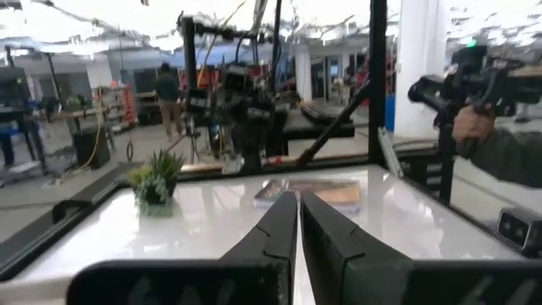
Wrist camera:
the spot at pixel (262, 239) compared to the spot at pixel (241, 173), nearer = spot at pixel (262, 239)
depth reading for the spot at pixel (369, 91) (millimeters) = 868
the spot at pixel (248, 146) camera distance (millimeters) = 848
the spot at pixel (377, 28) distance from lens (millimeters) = 796
